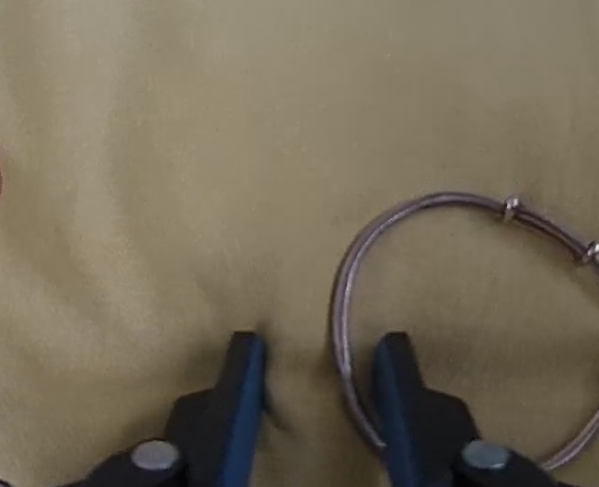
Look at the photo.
Query: The spot at x=13, y=3 or the spot at x=32, y=328: which one is nearer the camera? Use a full sentence.
Result: Between the spot at x=13, y=3 and the spot at x=32, y=328, the one more in the foreground is the spot at x=32, y=328.
Query: Estimate depth: the spot at x=383, y=420. Use a full sentence.
Result: From where the picture was taken, the spot at x=383, y=420 is about 10.1 centimetres away.
Query: what is distance of the spot at x=341, y=371 to the camera
Use a full sentence.
Result: The picture puts the spot at x=341, y=371 at a depth of 11.1 centimetres.
Query: Distance between the spot at x=32, y=328 and the spot at x=28, y=450 please
Use a full sentence.
Result: The real-world distance between the spot at x=32, y=328 and the spot at x=28, y=450 is approximately 2.5 centimetres.
